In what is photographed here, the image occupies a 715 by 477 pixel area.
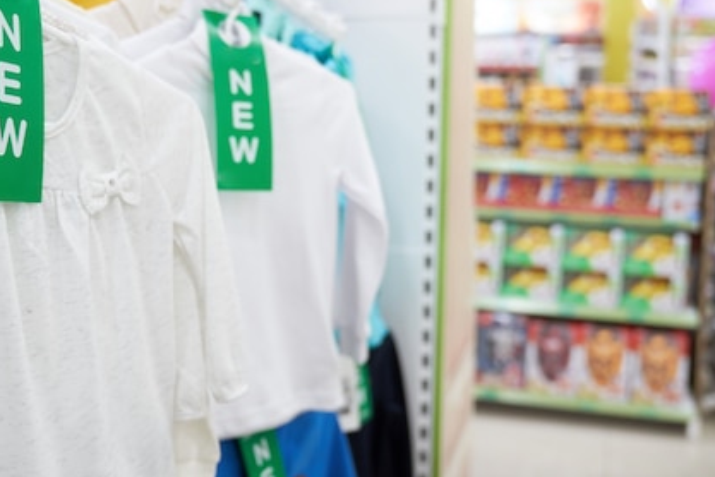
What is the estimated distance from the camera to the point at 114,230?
0.87 metres

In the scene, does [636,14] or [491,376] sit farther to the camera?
[636,14]

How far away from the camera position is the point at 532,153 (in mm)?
4296

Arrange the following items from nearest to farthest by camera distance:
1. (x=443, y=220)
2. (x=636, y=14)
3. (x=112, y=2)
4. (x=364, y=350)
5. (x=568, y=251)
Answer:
1. (x=112, y=2)
2. (x=364, y=350)
3. (x=443, y=220)
4. (x=568, y=251)
5. (x=636, y=14)

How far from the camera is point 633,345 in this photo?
13.7 ft

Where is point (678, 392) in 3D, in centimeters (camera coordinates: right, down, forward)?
(162, 77, 412)

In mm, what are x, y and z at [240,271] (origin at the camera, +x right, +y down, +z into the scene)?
(-180, 51, 1229)

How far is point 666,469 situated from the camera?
3.76 m

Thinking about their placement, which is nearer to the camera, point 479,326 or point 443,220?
point 443,220

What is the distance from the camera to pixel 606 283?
4.21 m

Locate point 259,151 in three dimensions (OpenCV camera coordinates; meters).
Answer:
(-0.14, -0.13, 1.16)

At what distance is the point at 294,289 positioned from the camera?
131 centimetres

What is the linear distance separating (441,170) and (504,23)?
9027 mm

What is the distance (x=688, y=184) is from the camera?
13.5ft

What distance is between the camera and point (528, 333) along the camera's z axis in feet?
14.1

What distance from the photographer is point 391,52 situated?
175 cm

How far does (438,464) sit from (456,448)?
300 millimetres

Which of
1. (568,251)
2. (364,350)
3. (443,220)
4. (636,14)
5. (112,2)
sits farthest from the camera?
(636,14)

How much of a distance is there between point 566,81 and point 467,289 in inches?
219

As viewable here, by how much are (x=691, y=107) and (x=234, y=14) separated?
3460mm

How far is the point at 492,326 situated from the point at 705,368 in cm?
114

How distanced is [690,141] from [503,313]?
130 cm

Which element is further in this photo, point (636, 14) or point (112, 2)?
point (636, 14)
